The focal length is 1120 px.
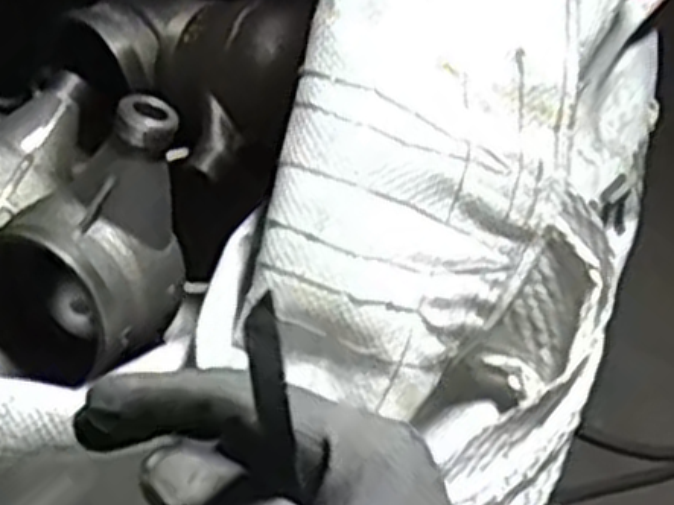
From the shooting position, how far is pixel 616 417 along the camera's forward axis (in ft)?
4.081

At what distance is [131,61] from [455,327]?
243 millimetres

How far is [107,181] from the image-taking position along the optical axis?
445 mm

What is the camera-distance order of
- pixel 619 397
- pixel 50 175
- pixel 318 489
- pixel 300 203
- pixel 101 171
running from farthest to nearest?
pixel 619 397 → pixel 50 175 → pixel 101 171 → pixel 300 203 → pixel 318 489

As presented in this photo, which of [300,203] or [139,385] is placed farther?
[300,203]

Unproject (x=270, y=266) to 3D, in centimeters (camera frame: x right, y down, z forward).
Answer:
(-2.4, 0.5, 39.2)

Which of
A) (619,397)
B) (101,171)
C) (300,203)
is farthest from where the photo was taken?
(619,397)

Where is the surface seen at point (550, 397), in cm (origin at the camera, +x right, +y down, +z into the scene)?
(8.0, 5.5, 42.4)

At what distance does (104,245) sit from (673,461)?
0.939 m

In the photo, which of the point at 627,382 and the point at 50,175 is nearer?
the point at 50,175

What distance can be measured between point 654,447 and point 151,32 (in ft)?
2.831

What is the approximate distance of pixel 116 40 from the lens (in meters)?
0.562

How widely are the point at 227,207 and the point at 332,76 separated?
162mm

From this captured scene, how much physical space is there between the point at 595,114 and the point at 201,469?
0.281 metres

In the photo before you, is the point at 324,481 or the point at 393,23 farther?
the point at 393,23

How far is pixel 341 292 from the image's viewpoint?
1.285ft

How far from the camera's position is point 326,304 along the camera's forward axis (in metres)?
0.392

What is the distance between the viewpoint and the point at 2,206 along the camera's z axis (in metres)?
0.505

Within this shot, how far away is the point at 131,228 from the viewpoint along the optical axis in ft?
1.502

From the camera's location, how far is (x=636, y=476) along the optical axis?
48.59 inches

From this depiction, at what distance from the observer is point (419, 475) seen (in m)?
0.293

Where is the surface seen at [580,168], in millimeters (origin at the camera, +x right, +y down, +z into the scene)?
(103, -36, 482)

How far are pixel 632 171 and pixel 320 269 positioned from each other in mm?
172
